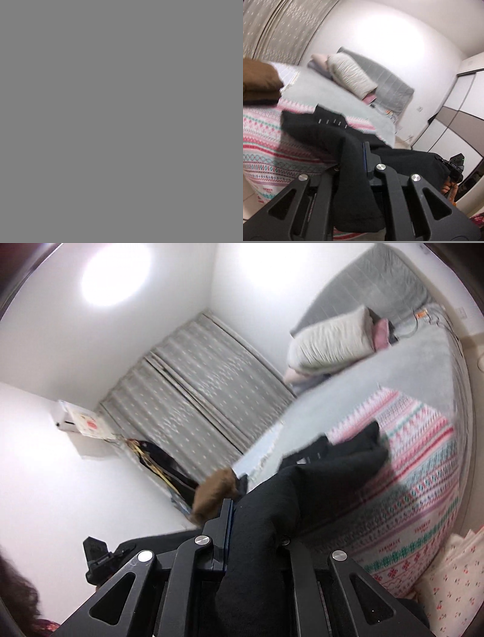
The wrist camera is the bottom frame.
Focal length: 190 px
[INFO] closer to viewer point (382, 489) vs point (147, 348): point (382, 489)
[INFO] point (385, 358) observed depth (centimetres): 69
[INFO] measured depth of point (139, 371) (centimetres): 244
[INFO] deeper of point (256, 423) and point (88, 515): point (256, 423)
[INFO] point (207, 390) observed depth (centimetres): 265
